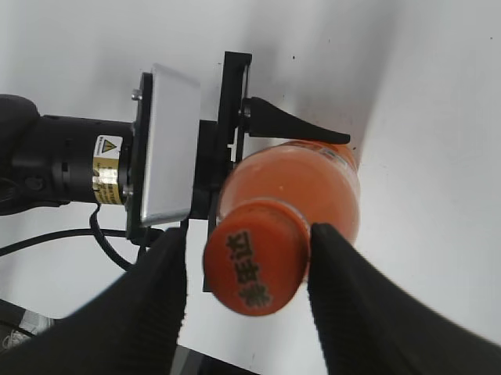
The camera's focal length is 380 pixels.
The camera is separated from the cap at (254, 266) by 0.10 m.
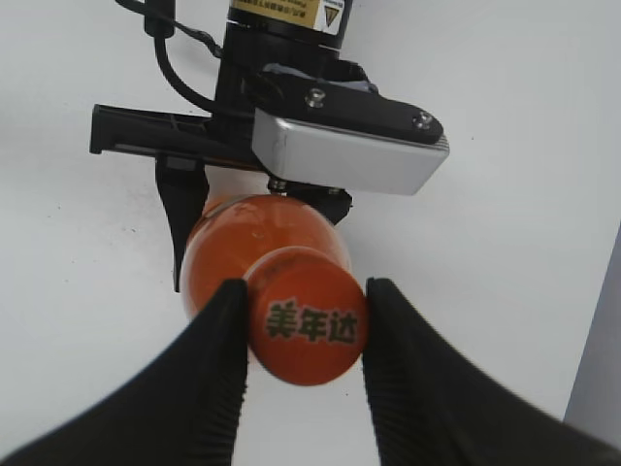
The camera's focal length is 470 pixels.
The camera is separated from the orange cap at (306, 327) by 0.10 m.
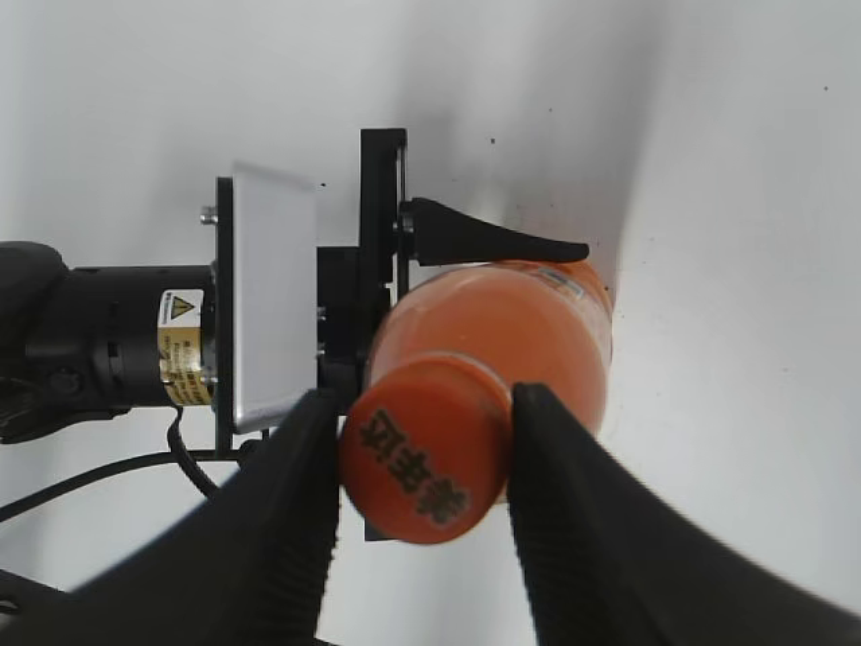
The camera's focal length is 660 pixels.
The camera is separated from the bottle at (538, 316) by 0.15 m.
